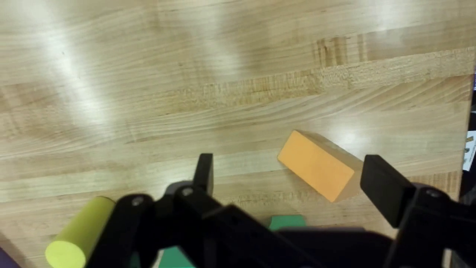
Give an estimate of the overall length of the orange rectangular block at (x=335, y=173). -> 9.0 cm.
